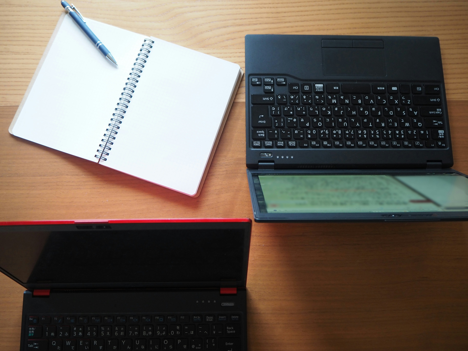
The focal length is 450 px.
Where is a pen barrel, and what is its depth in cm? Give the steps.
Location: (84, 27)
Edges: (70, 11), (105, 49)
Size in pixels = √((105 - 70)² + (49 - 11)²) = 52 px
Real size ≈ 8.1 cm
Distance = focal length · real size / size in pixels = 450 · 8.1 / 52 = 70.1 cm
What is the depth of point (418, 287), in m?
0.655
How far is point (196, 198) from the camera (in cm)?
66.9
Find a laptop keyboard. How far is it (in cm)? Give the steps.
Location: (345, 114)
Edges: (251, 113), (446, 117)
Size in pixels = √((446 - 251)² + (117 - 113)²) = 195 px
Real size ≈ 29.0 cm
Distance = focal length · real size / size in pixels = 450 · 29.0 / 195 = 66.9 cm
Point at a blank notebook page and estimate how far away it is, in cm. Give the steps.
Location: (173, 117)
Edges: (147, 179), (201, 54)
Size in pixels = √((201 - 147)² + (179 - 54)²) = 136 px
Real size ≈ 20.8 cm
Distance = focal length · real size / size in pixels = 450 · 20.8 / 136 = 68.8 cm
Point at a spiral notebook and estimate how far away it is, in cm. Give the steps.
Location: (128, 103)
Edges: (29, 84), (224, 122)
Size in pixels = √((224 - 29)² + (122 - 84)²) = 199 px
Real size ≈ 30.5 cm
Distance = focal length · real size / size in pixels = 450 · 30.5 / 199 = 69.0 cm
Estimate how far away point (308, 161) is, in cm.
65.0
